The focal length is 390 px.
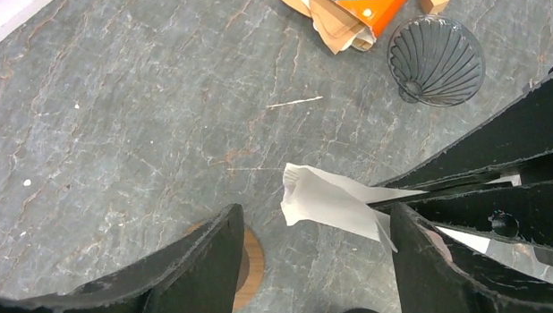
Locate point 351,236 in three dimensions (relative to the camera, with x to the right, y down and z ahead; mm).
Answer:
(86, 92, 434)

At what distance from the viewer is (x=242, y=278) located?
411 mm

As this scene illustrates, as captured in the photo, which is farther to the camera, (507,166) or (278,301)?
(278,301)

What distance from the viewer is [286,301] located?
1.370 feet

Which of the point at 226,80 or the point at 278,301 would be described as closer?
the point at 278,301

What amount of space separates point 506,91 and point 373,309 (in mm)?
329

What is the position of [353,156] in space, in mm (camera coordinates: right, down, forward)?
(93, 1, 457)

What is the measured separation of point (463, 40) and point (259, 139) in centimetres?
25.8

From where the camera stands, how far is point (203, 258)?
0.098 meters

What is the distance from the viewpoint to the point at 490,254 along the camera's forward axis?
42.7cm

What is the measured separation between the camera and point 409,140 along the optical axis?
1.517 ft

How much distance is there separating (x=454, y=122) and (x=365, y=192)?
0.358 meters

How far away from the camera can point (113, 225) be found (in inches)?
17.29

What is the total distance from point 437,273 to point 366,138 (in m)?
0.389

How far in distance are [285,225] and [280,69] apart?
0.192 m

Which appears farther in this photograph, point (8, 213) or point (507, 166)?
point (8, 213)

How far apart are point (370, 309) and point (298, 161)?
18.5 centimetres

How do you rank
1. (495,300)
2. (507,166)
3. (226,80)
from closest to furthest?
1. (495,300)
2. (507,166)
3. (226,80)

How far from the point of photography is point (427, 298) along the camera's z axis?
9.2 centimetres

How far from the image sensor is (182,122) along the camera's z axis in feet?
1.536

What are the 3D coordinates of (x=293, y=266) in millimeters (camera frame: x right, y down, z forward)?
(20, 122, 427)

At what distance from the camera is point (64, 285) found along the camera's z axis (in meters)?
0.424

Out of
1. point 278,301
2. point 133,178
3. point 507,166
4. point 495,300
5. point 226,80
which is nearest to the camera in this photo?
point 495,300
